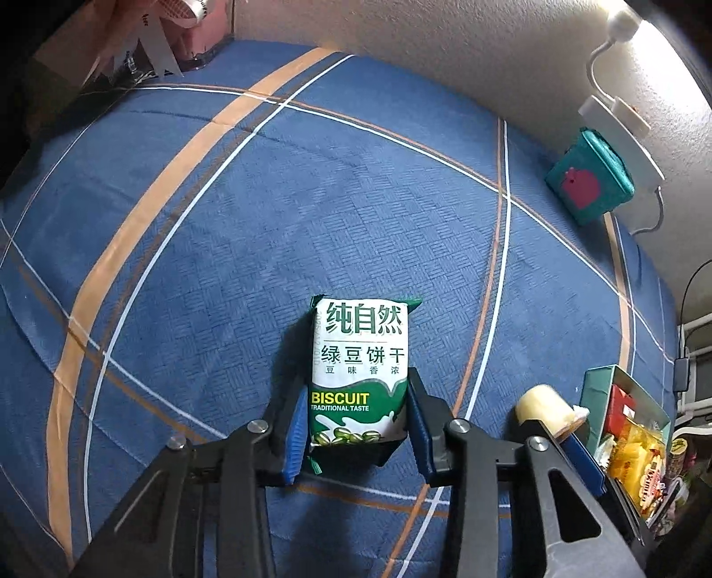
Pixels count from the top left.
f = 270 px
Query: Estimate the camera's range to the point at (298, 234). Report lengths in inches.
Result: About 5.8 in
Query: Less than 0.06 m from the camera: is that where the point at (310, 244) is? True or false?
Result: False
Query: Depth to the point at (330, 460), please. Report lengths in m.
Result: About 0.120 m
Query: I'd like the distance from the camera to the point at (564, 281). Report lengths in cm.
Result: About 18.2 cm
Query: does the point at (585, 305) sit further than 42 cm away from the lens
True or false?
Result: False
